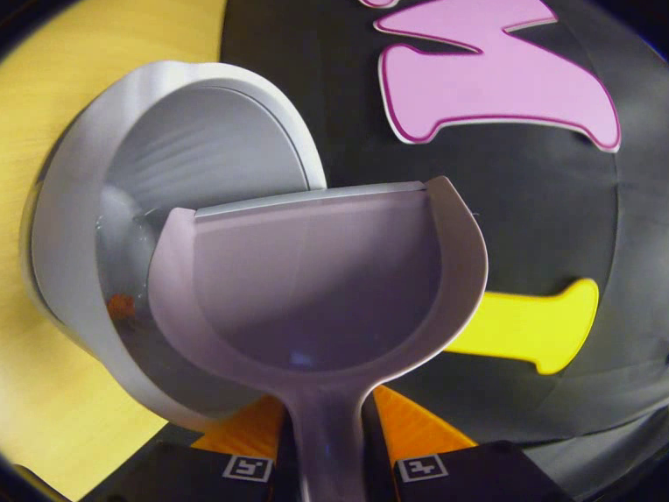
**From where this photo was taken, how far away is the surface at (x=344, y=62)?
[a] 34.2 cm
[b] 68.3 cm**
a

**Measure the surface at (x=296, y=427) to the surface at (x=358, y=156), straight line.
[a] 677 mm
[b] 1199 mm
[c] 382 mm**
c

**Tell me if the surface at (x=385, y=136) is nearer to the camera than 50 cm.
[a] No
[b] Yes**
b

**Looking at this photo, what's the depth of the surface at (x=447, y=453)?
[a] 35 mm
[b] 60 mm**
b

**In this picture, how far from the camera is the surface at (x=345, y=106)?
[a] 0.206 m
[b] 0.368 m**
b

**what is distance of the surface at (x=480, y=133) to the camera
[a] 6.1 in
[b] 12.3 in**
b

